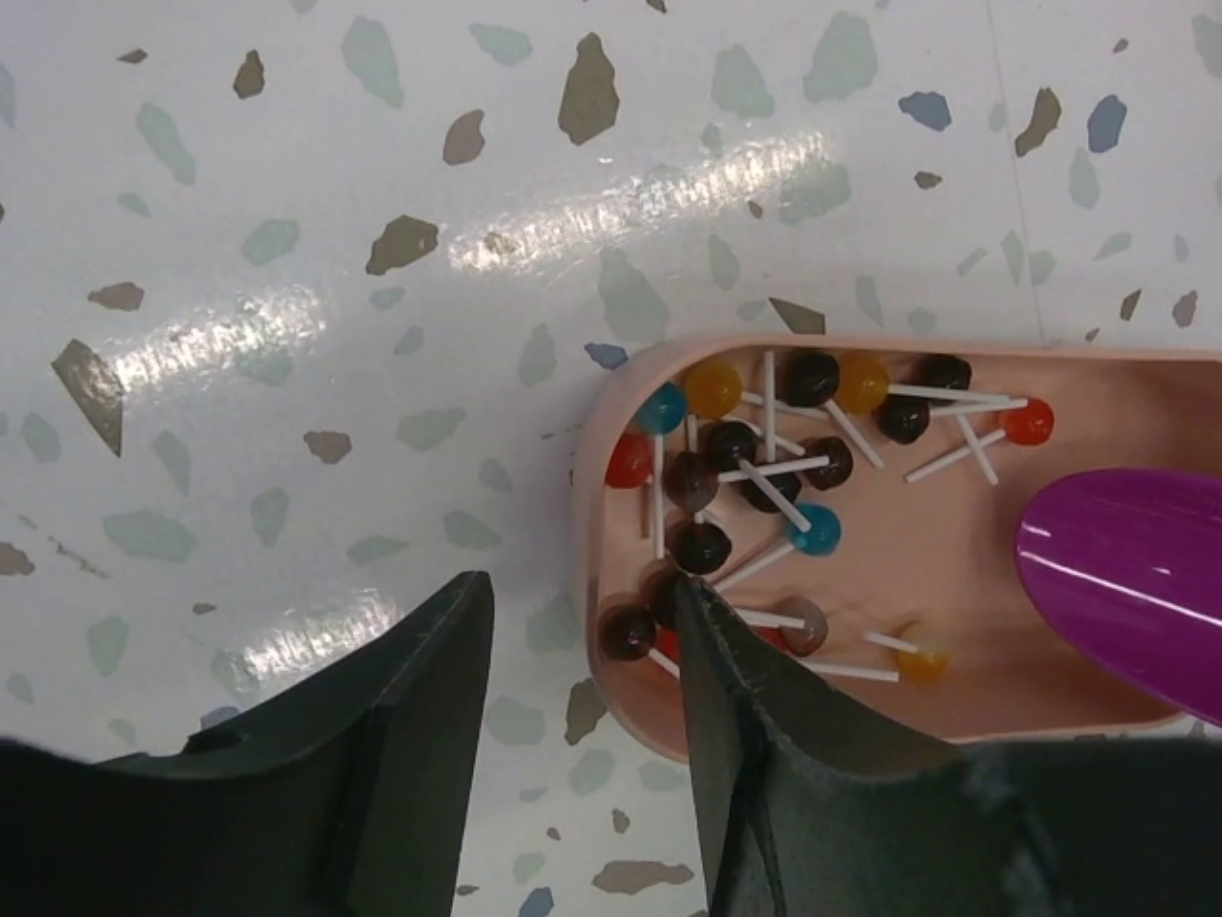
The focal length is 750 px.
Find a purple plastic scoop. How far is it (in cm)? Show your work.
Position in the image: (1117, 549)
Endpoints: (1117, 470), (1117, 673)
Size in pixels = 673 - 470 = 203 px
Real size ≈ 5.1 cm
Distance from the camera = focal length * real size / size in pixels = 750 * 5.1 / 203 = 18.8 cm
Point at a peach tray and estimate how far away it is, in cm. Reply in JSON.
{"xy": [923, 553], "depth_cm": 22.1}
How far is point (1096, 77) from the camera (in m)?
0.206
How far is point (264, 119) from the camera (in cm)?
16.7
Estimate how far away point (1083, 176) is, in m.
0.211
